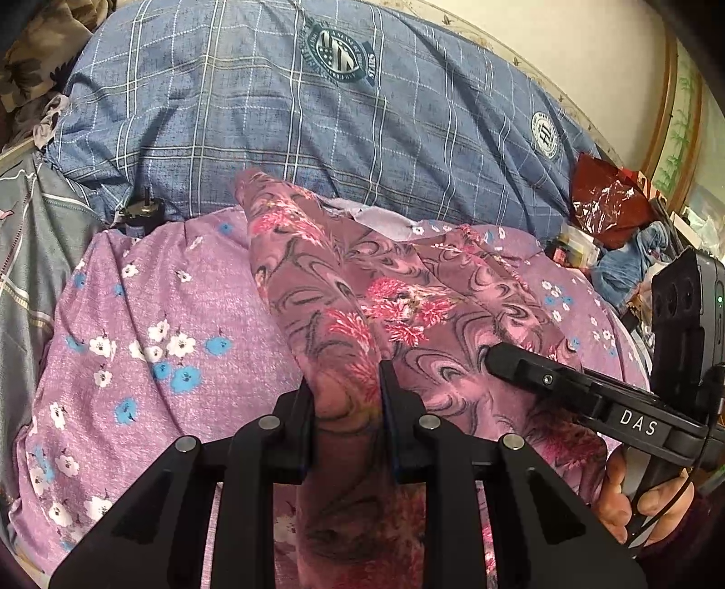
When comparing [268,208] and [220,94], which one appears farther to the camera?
[220,94]

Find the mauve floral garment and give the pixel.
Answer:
(363, 299)

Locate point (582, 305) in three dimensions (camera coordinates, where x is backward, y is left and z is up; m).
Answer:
(-0.437, -0.448, -0.021)

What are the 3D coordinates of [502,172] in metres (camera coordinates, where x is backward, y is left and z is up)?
(-0.496, -0.297, 0.255)

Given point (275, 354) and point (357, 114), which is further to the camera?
point (357, 114)

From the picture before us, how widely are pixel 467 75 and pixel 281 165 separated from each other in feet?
1.305

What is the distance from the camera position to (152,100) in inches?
9.87

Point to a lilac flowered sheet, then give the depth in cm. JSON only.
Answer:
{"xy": [149, 345], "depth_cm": 18.4}

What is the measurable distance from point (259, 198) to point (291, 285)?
8.8 cm

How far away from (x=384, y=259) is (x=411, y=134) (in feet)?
1.066

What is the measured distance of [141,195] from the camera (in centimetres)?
30.4

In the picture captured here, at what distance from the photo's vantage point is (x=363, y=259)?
199 millimetres

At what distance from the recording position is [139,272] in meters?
0.234

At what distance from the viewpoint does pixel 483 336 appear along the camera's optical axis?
5.85 inches

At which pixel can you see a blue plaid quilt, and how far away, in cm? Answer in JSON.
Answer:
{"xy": [281, 118], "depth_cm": 33.4}

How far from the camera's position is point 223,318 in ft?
0.748

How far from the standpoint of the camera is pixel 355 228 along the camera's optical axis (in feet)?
0.710

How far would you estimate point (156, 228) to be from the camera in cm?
31.7

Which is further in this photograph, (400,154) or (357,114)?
(400,154)

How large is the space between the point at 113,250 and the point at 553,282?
73.2 cm
